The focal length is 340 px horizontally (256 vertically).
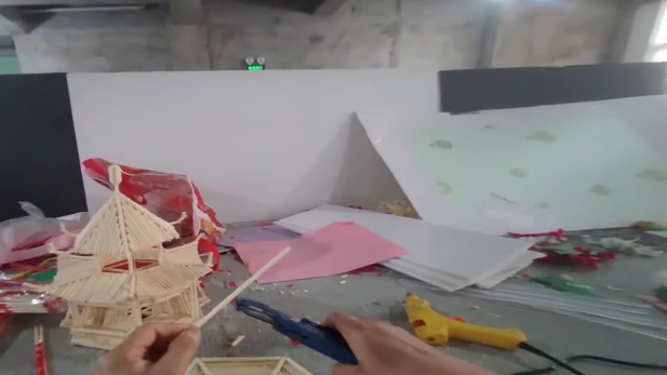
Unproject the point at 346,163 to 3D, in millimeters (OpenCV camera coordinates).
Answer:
(27, -97, 1154)

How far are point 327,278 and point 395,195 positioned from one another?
1.782ft

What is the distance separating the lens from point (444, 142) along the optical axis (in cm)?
116.9

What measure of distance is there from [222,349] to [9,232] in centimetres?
61.5

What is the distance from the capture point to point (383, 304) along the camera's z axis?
21.33 inches

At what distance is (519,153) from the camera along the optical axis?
1220mm

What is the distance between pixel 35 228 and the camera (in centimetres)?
65.9

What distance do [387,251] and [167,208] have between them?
18.37 inches

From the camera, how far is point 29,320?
1.208 feet

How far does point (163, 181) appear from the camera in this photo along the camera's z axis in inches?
30.73

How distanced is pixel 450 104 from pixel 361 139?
0.353 metres

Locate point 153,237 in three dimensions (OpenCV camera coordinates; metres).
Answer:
(-0.218, 0.081, 0.375)

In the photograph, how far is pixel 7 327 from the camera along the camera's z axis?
1.132 feet

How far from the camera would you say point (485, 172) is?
1137 millimetres

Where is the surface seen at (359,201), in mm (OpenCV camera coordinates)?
(68, 61, 1143)

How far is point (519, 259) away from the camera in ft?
2.567
